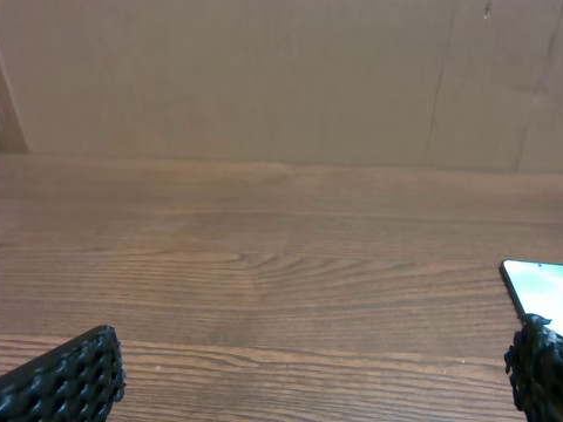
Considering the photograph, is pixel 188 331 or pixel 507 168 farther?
pixel 507 168

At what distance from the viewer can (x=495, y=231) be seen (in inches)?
17.19

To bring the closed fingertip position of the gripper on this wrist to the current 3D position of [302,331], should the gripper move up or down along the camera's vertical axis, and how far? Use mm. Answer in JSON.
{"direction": "down", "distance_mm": 66}

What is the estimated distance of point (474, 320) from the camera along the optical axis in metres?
0.319

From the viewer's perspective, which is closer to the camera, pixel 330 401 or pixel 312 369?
pixel 330 401

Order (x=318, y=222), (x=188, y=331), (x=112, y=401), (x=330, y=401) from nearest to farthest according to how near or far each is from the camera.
(x=112, y=401) → (x=330, y=401) → (x=188, y=331) → (x=318, y=222)

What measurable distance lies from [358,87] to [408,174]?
0.500ft

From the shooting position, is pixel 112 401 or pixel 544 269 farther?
pixel 544 269

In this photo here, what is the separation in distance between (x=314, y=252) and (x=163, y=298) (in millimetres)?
158

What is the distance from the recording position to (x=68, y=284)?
0.377m

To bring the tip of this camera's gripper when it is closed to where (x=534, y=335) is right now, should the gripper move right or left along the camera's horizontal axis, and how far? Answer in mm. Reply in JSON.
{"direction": "right", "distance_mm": 52}

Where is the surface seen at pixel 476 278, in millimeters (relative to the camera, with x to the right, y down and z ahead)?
(194, 67, 365)

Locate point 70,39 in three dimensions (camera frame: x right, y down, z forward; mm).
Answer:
(-306, -251, 573)

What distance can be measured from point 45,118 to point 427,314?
2.114 feet

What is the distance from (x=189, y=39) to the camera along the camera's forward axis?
0.555 meters

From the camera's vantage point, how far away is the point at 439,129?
576 mm

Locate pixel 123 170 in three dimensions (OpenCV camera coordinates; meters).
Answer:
(-0.244, -0.063, 0.608)

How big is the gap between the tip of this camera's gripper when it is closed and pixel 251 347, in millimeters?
223

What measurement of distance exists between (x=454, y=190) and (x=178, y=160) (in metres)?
0.435

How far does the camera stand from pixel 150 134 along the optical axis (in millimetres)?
631

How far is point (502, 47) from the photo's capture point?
0.512 m

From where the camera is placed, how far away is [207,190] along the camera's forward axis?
1.780 feet

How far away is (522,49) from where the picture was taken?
20.07 inches

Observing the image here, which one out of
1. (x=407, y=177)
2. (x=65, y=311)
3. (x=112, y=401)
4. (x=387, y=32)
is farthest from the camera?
(x=407, y=177)

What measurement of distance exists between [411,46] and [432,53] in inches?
1.26

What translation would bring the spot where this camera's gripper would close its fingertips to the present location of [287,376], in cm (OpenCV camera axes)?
(0.0, 8.8, 18.5)

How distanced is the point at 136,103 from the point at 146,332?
41.0cm
